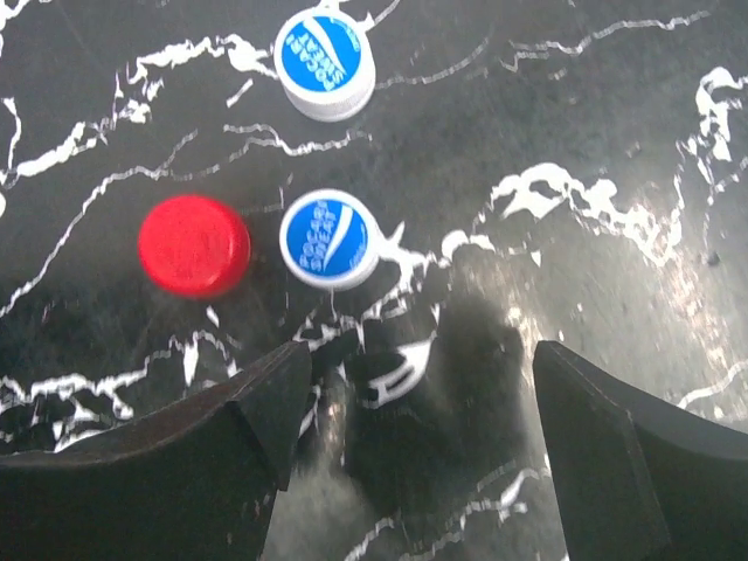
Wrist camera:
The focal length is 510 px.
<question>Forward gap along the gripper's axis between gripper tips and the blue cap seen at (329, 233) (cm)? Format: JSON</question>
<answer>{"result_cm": 2.9}</answer>
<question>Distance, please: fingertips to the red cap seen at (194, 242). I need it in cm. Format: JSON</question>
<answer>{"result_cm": 7.6}</answer>
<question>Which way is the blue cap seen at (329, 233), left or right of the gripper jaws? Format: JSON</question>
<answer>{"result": "left"}</answer>
